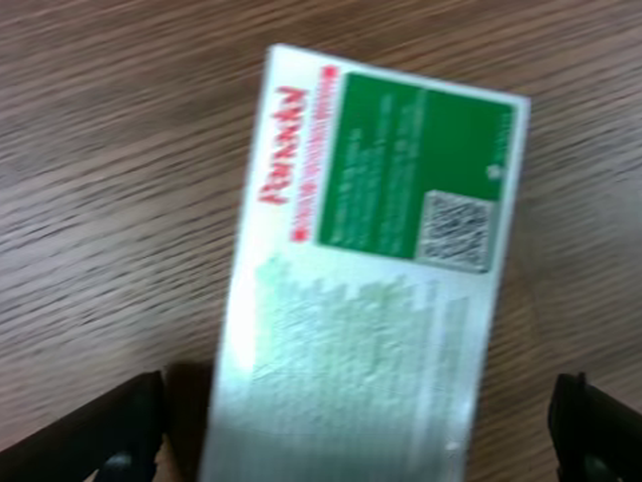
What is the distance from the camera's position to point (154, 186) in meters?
0.11

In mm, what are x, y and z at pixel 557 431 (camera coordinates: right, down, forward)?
(51, 41, 88)

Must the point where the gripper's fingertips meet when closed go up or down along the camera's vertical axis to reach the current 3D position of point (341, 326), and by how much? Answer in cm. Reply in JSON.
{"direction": "up", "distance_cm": 1.8}

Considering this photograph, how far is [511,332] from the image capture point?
10.9cm

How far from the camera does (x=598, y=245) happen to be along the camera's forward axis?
110mm

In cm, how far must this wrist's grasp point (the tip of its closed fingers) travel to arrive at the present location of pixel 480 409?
3.7

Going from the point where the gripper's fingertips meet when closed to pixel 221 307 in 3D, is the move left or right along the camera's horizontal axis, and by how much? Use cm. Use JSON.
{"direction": "left", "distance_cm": 3.2}

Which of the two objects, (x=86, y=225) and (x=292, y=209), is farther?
(x=86, y=225)

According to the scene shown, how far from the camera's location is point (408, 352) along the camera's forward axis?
80mm

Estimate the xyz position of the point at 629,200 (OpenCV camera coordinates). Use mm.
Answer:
(84, -11, 110)

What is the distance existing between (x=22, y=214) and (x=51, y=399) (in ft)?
0.14

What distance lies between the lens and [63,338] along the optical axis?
107 mm

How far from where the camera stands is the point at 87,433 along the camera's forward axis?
0.07 meters

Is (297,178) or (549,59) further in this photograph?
(549,59)

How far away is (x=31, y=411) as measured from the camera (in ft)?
0.35

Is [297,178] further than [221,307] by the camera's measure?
No

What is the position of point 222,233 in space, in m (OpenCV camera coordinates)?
(-0.023, -0.002, 0.108)

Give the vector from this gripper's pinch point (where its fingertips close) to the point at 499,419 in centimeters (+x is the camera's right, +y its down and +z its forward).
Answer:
(3.8, 1.3, 1.4)

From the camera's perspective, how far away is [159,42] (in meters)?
0.11

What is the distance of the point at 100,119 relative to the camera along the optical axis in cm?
10.7

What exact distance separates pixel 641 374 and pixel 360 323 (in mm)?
87

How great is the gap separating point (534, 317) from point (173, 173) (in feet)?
0.32

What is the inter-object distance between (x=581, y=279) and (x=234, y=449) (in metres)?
0.09

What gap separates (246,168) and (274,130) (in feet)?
0.09
